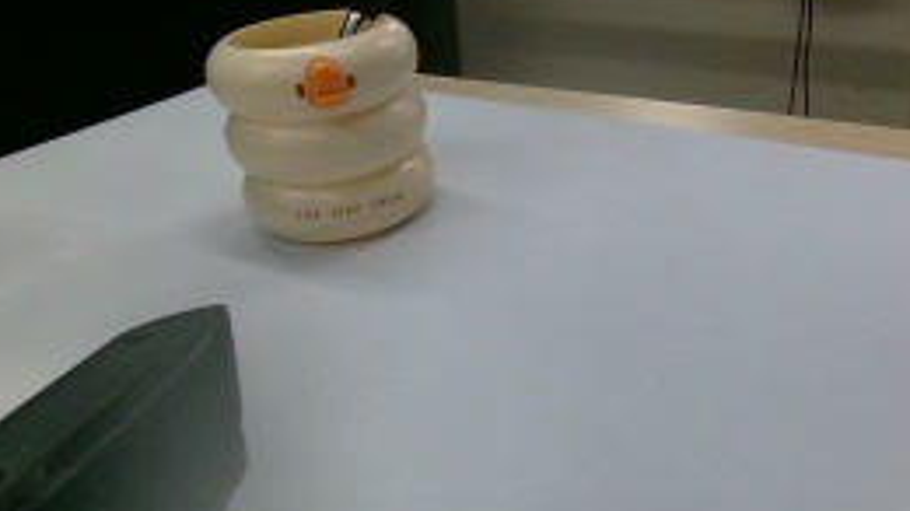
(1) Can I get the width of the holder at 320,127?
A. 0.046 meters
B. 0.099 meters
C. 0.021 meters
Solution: B. 0.099 meters
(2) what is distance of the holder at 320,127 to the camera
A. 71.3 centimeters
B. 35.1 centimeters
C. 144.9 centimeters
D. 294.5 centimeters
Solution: B. 35.1 centimeters
